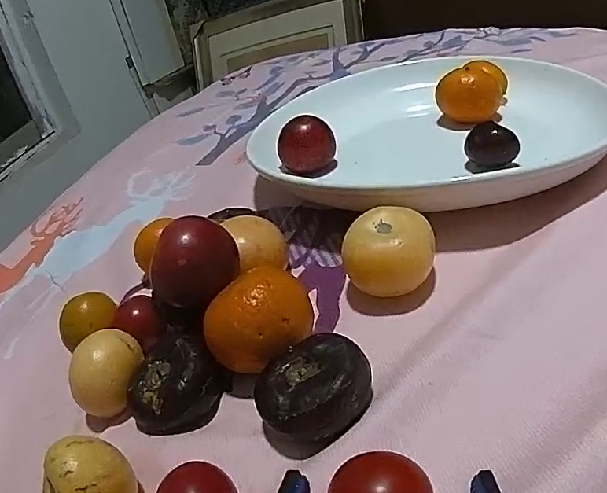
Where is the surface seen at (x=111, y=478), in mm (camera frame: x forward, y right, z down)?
(147, -71, 76)

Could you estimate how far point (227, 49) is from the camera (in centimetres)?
159.2

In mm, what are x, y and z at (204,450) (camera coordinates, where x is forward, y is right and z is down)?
(175, -41, 77)

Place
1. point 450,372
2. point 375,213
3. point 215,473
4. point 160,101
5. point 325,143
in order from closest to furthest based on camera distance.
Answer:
1. point 215,473
2. point 450,372
3. point 375,213
4. point 325,143
5. point 160,101

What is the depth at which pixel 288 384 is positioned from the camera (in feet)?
0.54

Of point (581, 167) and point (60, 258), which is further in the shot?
point (60, 258)

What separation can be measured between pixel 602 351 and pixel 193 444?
16.2 centimetres

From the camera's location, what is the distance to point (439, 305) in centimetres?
20.0

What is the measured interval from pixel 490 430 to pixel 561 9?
1349mm

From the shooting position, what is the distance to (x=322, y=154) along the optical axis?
31.1 centimetres

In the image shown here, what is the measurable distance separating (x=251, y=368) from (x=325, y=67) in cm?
54.6

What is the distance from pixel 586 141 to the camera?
26.4cm

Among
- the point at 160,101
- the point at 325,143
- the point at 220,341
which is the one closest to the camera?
the point at 220,341

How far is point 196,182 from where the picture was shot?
41.9cm

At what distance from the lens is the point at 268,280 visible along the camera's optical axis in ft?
0.63

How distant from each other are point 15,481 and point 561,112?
0.42 metres

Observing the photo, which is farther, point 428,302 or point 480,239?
point 480,239

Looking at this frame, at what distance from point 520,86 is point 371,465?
0.34 metres

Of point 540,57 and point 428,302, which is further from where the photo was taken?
point 540,57

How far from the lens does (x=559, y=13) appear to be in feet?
3.60

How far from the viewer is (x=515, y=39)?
1.772 ft

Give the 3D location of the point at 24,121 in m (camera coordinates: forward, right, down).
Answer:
(1.330, -0.891, -0.444)

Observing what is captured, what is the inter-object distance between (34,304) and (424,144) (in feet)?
1.04
